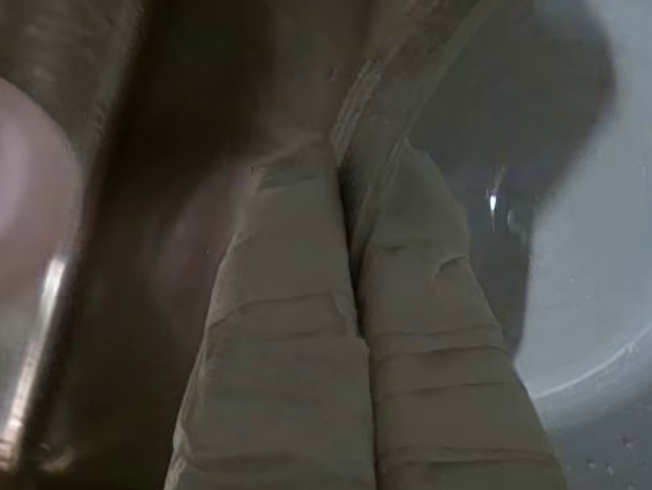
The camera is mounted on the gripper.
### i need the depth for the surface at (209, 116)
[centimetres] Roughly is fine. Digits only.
38

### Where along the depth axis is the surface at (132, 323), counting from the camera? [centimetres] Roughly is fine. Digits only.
40

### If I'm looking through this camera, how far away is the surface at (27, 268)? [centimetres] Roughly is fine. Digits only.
44

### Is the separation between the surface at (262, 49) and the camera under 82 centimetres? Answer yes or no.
Yes.

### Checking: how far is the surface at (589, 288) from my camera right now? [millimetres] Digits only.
235

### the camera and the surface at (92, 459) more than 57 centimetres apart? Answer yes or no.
No.

